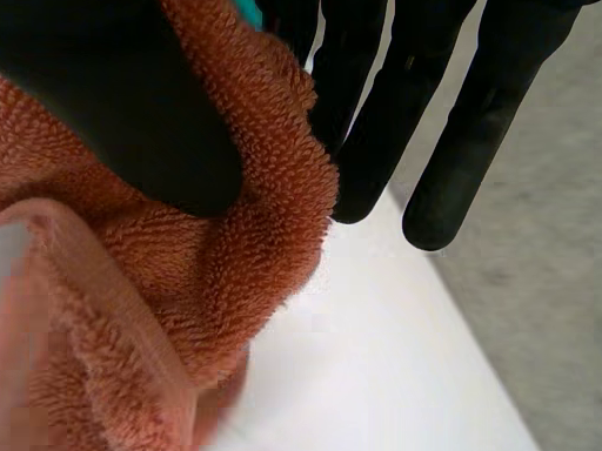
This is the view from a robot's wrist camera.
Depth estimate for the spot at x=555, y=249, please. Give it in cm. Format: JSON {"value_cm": 63.4}
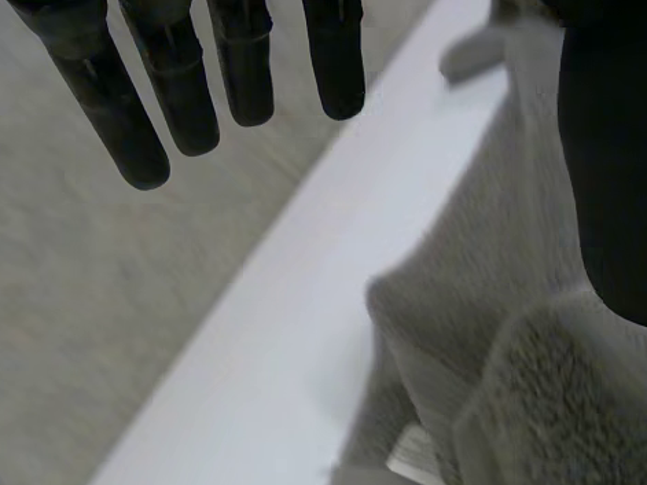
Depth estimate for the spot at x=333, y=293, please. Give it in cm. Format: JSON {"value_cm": 41.3}
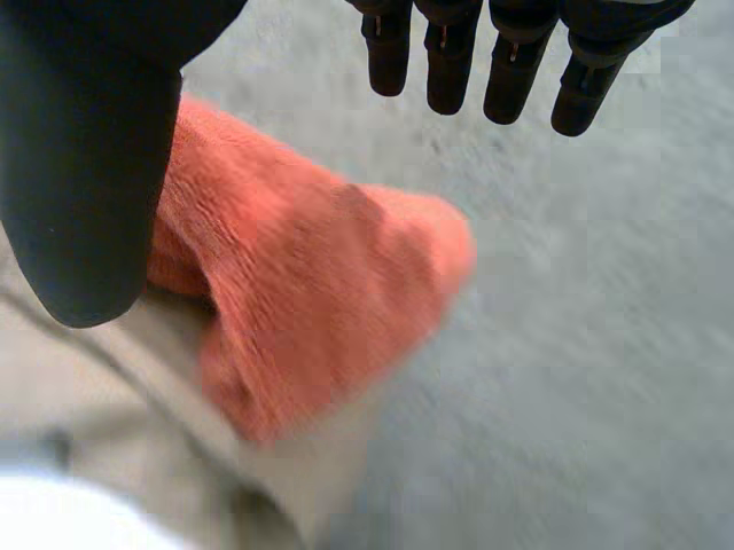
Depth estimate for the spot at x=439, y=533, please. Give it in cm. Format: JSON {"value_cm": 64.3}
